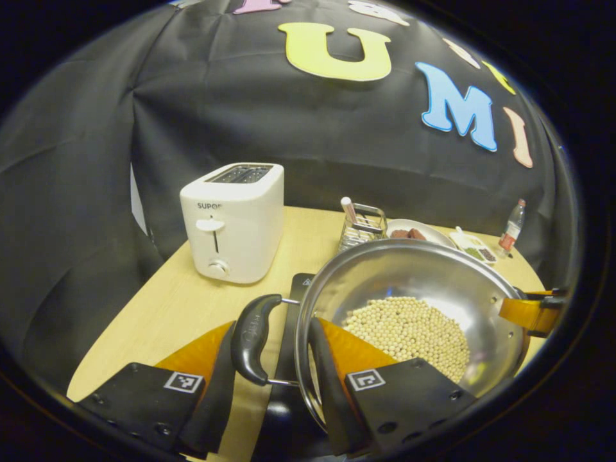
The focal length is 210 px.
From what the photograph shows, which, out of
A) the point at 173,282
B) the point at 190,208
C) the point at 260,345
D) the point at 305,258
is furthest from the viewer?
the point at 305,258

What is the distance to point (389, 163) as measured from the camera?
464 millimetres

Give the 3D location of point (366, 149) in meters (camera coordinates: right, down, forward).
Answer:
(0.151, -0.227, 0.459)

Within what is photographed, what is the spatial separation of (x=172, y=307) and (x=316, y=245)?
0.30m

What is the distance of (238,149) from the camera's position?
1.543ft

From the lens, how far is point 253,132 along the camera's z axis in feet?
1.46

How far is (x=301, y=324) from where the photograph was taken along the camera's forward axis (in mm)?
126

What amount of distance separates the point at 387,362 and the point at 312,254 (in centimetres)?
31.9

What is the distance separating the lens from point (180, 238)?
0.64 metres

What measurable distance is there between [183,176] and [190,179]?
2.9cm

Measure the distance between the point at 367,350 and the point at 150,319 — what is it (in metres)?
0.30

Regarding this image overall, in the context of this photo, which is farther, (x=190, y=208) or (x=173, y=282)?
(x=173, y=282)

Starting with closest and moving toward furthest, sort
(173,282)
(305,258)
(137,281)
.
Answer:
(173,282) → (305,258) → (137,281)

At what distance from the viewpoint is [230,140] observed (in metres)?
0.46

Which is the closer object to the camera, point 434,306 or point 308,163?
point 434,306

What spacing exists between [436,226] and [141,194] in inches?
38.06

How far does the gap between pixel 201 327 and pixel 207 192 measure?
0.21m

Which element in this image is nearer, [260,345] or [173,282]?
[260,345]

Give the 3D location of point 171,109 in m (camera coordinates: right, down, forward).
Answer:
(-0.351, -0.391, 0.375)

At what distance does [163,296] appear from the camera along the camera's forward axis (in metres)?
0.26

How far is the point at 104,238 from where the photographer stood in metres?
0.36

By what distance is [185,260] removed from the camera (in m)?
0.33

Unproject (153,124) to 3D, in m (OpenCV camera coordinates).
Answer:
(-0.426, -0.364, 0.388)
